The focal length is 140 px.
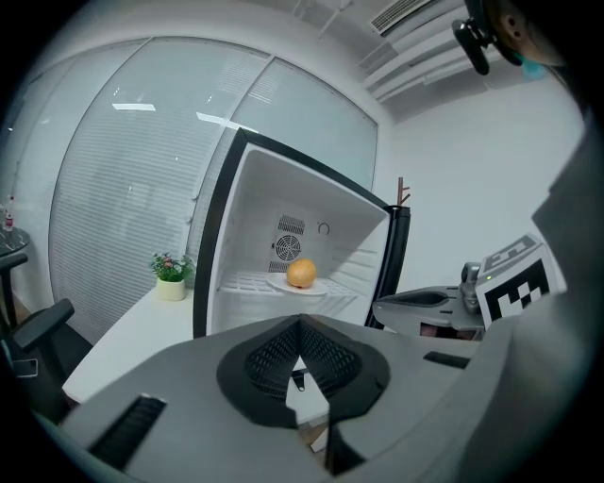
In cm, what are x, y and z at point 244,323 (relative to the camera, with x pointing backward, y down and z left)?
(-38.7, 25.1, 17.6)

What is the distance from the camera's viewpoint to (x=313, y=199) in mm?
368

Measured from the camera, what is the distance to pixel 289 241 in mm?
435

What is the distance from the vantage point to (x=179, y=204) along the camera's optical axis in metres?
0.513

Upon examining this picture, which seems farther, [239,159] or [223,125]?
[223,125]

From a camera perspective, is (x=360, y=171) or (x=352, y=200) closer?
(x=352, y=200)

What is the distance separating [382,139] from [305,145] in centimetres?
87.6

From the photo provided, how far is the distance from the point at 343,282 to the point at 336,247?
0.414 feet

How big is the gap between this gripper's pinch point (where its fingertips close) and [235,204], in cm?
19.5

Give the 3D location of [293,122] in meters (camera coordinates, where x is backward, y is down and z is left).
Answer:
(-0.697, -0.709, 0.054)

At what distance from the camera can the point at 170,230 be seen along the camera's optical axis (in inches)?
19.90

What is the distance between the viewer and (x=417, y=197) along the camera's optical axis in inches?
36.31

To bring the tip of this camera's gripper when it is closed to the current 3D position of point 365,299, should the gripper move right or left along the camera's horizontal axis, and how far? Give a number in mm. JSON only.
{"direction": "right", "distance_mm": 165}

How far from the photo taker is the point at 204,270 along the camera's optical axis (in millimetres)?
173

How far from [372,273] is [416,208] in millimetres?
967

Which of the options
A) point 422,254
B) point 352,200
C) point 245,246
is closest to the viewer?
point 352,200

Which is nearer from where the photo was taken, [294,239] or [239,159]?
[239,159]

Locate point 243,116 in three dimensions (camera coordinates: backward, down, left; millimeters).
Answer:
(-575, -662, 311)

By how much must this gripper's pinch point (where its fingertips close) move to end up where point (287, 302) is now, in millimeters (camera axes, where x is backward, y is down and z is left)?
(-351, 153, 58)

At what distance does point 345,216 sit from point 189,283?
0.730 meters

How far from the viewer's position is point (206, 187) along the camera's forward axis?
55.7 centimetres

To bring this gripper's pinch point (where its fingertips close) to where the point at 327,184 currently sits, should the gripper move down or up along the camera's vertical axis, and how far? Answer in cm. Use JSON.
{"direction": "up", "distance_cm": 16.5}

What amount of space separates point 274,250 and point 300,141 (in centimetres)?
69.3

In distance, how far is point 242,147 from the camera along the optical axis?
179mm

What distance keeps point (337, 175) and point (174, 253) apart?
724 mm

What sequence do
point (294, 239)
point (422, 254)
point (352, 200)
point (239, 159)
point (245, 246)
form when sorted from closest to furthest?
point (239, 159) → point (352, 200) → point (245, 246) → point (294, 239) → point (422, 254)

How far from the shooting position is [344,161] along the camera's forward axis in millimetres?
883
